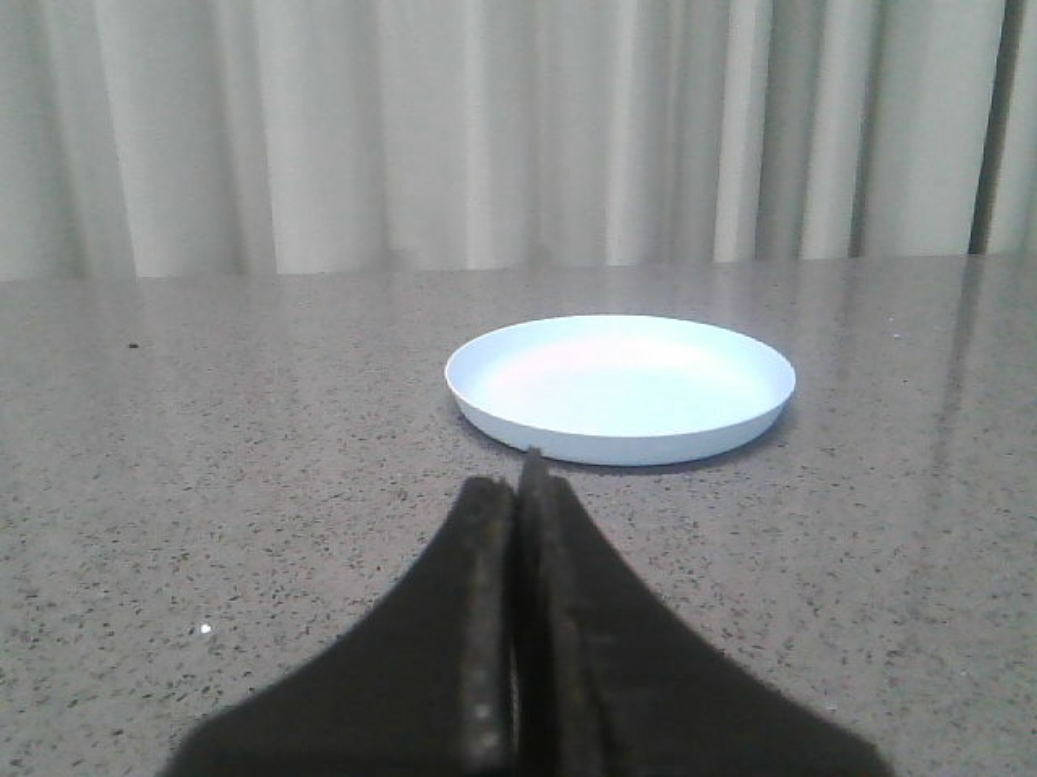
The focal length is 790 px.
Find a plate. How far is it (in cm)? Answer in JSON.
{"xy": [619, 387], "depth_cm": 45.3}
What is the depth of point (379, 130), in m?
0.726
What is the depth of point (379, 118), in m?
0.723
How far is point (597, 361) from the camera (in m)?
0.490
